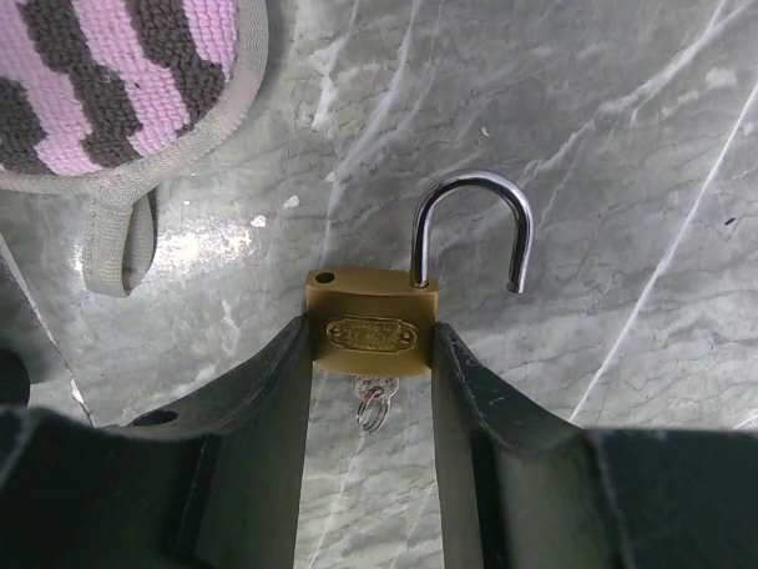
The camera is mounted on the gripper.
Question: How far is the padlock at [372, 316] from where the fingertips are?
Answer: That's about 0.014 m.

